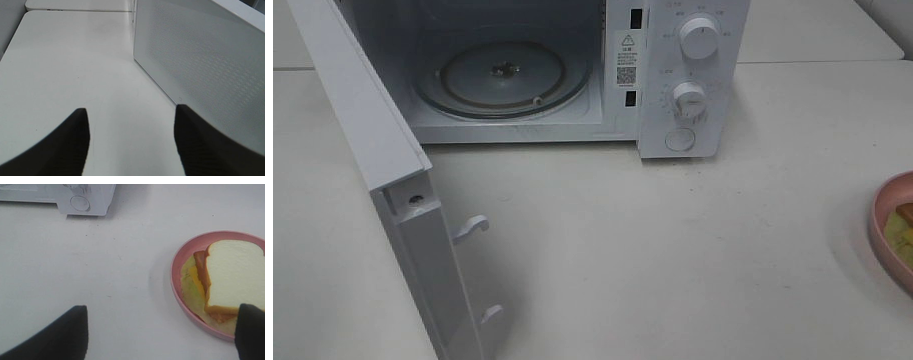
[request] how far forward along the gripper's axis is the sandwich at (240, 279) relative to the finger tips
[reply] 240 mm
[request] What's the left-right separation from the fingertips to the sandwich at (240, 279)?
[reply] Right: 120 mm
